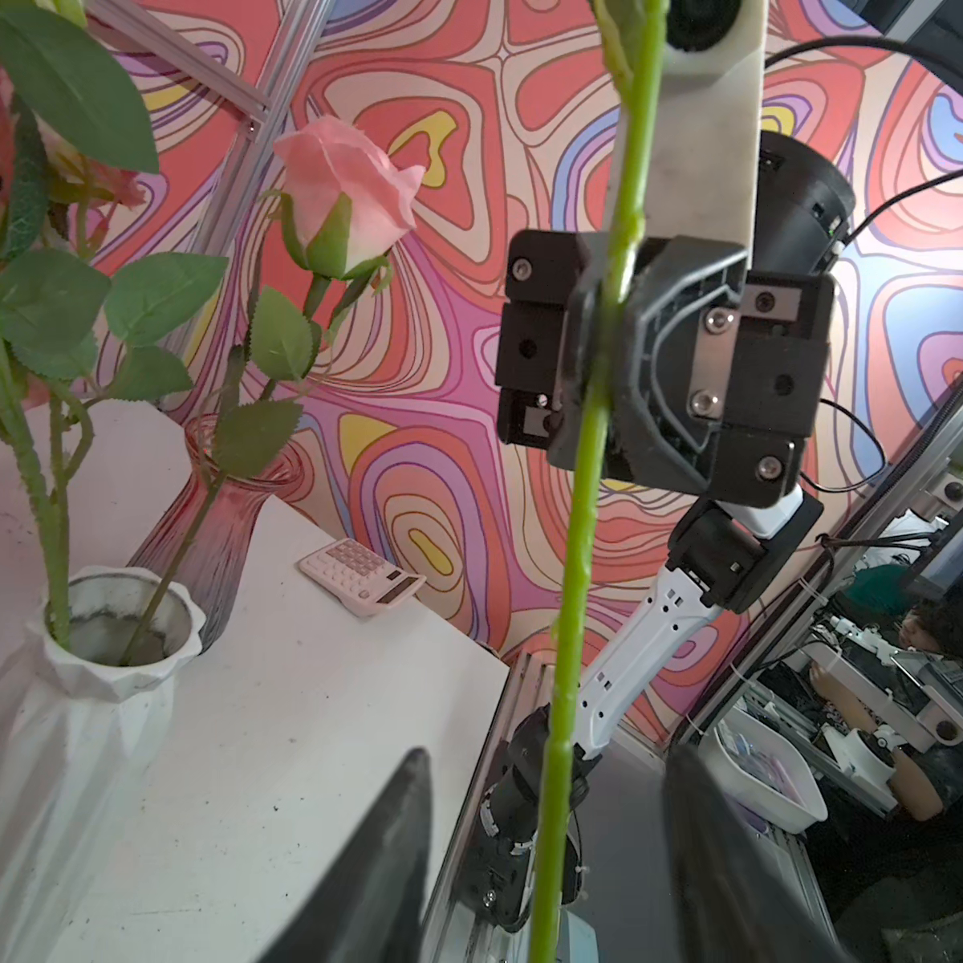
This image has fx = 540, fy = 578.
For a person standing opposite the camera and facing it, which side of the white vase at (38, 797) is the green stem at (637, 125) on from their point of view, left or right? Left.
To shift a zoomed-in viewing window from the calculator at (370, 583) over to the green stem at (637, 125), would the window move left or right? Right.
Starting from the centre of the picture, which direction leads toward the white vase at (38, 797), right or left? Left.
